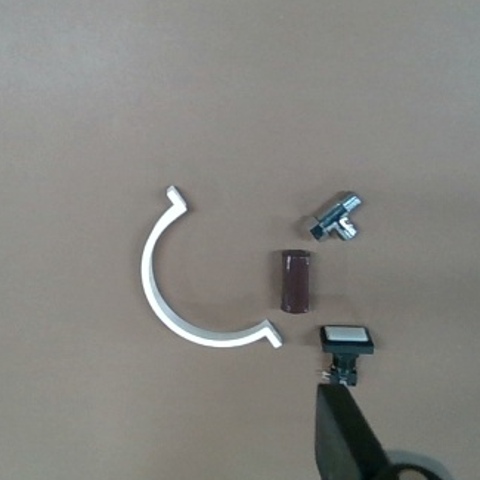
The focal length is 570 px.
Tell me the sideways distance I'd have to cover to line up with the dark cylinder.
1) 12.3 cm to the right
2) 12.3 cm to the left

1

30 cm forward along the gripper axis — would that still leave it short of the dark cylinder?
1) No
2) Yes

2

